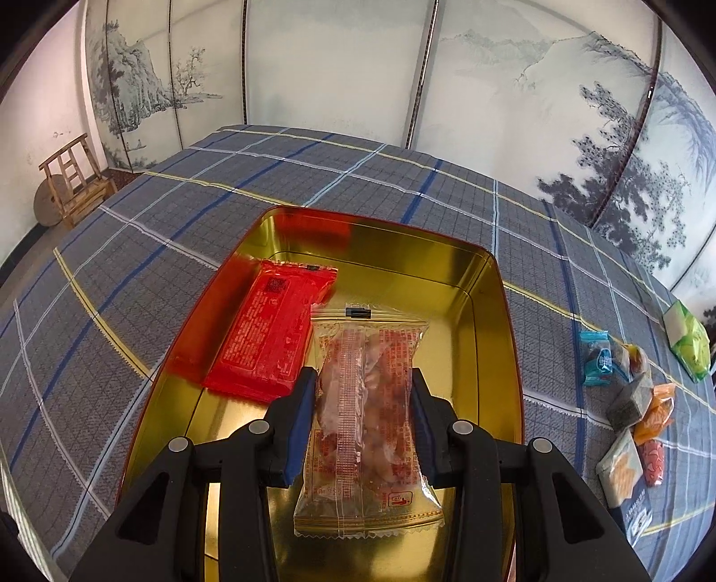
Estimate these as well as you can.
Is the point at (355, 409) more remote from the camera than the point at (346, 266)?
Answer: No
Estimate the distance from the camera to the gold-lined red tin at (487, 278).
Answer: 7.3 inches
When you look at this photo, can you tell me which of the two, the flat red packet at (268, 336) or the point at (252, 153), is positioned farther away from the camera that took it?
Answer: The point at (252, 153)
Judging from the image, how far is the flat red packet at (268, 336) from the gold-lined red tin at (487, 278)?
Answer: 6.2 inches
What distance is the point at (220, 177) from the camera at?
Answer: 12.6 inches
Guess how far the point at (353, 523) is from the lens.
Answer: 3.1 inches
